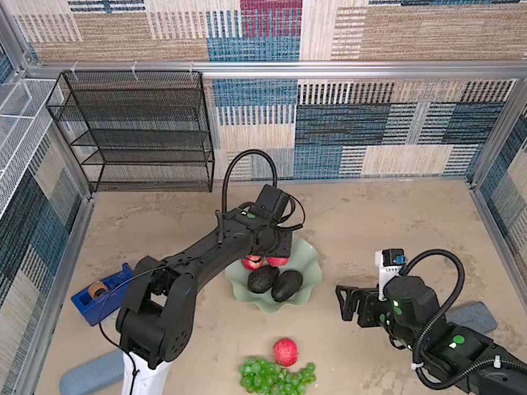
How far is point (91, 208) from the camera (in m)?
1.203
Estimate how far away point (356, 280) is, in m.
1.022
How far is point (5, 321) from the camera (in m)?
0.883
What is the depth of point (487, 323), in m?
0.909
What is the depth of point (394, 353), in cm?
89.7
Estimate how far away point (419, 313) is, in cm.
60.5
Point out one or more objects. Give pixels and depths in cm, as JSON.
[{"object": "green fake grape bunch", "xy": [263, 376], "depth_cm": 82.7}, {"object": "black mesh shelf rack", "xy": [131, 130], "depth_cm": 113.2}]
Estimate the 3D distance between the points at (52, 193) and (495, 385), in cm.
107.9
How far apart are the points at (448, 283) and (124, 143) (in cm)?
95.2
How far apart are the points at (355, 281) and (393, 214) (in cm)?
26.2
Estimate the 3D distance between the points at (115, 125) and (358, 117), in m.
0.667
